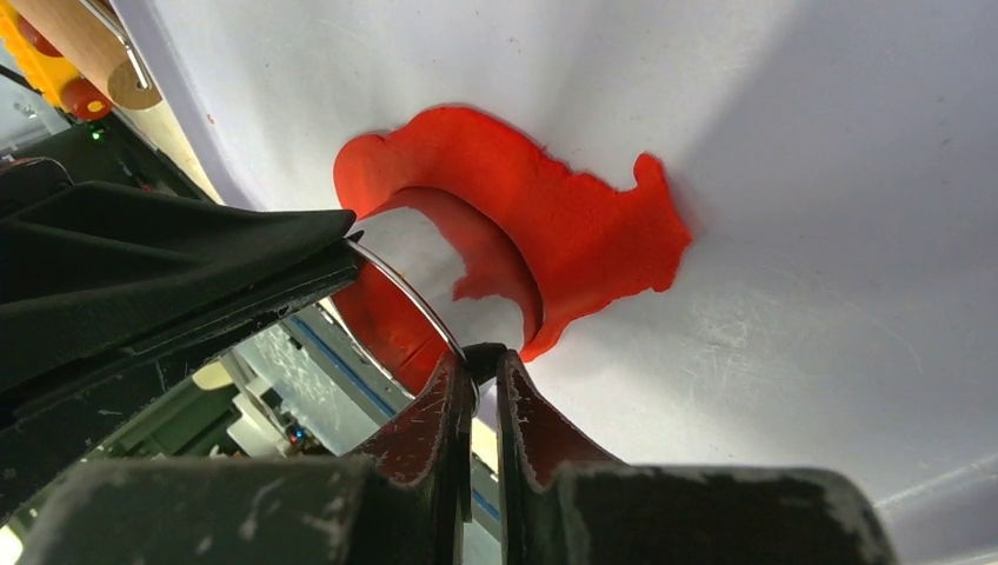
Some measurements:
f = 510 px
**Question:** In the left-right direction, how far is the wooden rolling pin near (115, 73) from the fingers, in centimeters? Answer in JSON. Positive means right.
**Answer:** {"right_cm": -17}

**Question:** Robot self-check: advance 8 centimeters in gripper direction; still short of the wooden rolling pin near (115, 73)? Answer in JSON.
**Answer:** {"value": true}

